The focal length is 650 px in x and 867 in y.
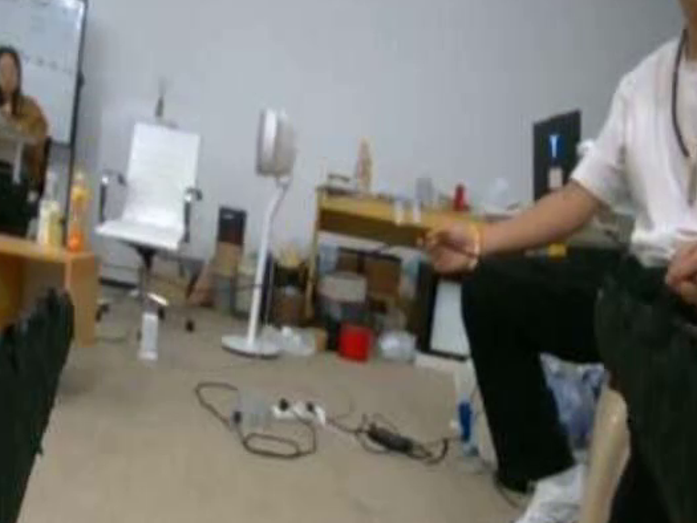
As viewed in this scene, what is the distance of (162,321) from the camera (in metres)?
4.045

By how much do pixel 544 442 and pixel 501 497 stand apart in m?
0.808

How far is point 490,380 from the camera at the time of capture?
5.057 ft

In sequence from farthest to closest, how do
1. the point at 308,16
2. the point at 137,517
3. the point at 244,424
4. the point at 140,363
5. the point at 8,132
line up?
the point at 308,16 > the point at 8,132 > the point at 140,363 > the point at 244,424 > the point at 137,517

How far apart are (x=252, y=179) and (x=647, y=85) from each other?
4.054 metres

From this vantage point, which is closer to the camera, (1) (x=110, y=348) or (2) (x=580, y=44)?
(1) (x=110, y=348)

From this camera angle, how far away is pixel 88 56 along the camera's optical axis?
5183 mm

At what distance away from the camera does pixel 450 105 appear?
541.4 centimetres

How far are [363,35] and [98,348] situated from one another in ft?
10.344

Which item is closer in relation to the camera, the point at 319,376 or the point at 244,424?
the point at 244,424

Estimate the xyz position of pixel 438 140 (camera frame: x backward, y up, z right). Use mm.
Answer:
(-5416, 735, 720)

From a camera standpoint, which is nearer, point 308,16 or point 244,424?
point 244,424

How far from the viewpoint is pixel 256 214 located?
5320mm

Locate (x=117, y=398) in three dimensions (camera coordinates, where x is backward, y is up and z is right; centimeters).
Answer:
(-236.0, -39.1, -87.7)

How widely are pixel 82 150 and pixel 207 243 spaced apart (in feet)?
3.886

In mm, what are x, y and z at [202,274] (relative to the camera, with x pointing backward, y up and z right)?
(-5019, -76, -1156)

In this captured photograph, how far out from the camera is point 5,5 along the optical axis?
5.004 meters

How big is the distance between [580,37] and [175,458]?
15.216ft

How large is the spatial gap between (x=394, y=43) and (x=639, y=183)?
4.045m

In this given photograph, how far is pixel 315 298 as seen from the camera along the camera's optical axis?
457.5 centimetres

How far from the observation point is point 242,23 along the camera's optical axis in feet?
17.298

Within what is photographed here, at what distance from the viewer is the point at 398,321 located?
15.943 feet

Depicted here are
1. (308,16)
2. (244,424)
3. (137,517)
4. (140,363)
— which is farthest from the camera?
(308,16)
